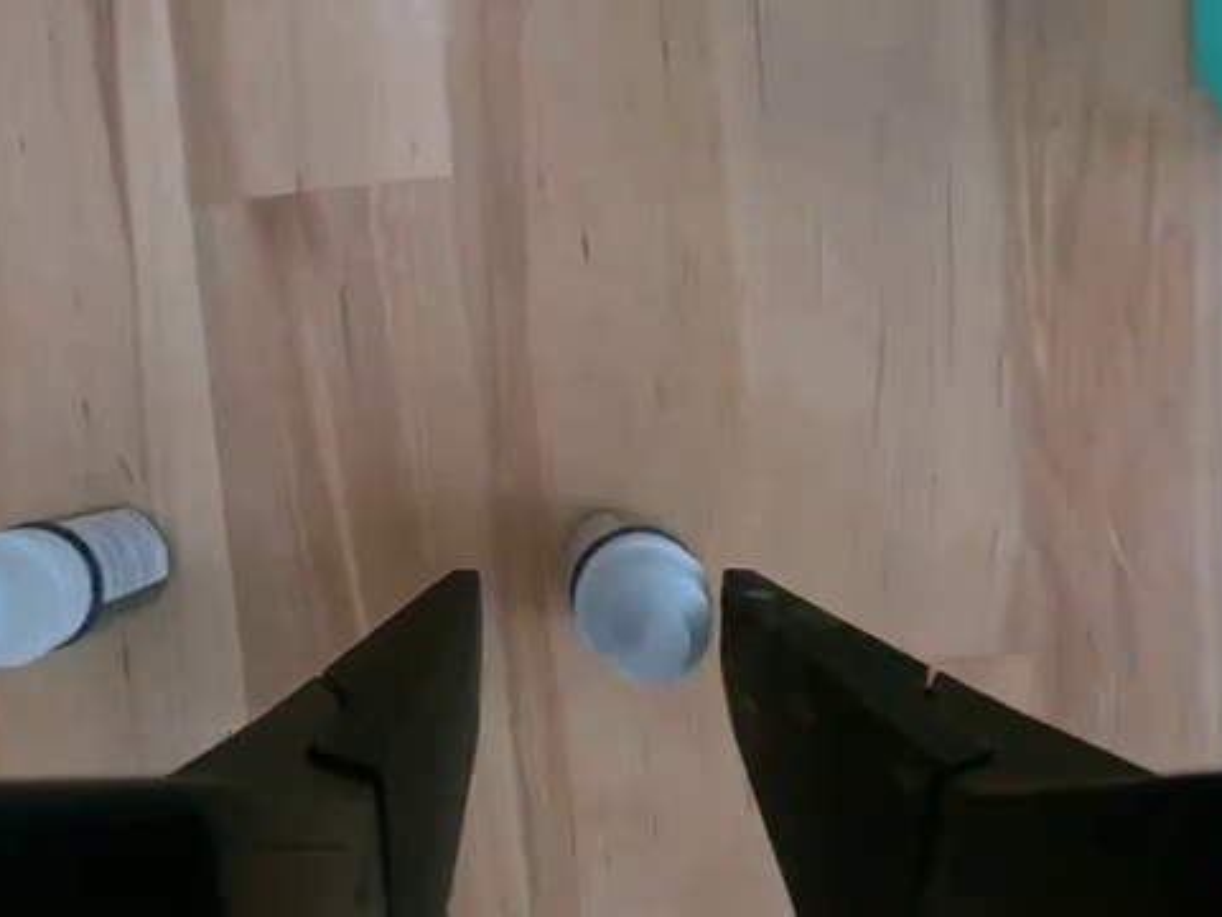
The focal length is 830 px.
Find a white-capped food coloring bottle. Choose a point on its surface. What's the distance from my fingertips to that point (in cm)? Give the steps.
Where the fingertips would meet: pixel (607, 602), depth ≈ 10.9 cm
White-capped food coloring bottle: pixel (637, 594), depth ≈ 10.1 cm
Ahead = object depth - fingertip depth = 10.1 - 10.9 = -0.8 cm
Right of the fingertips ≈ 0.3 cm
Down from the fingertips ≈ -0.2 cm
Straight-line distance = √(ahead² + right² + down²) = √((-0.8)² + 0.3² + (-0.2)²) = 0.9 cm
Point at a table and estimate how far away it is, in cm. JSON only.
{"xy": [925, 304], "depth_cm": 13.5}
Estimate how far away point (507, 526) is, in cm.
13.8
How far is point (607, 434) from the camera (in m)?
0.137
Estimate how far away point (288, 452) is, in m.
0.138
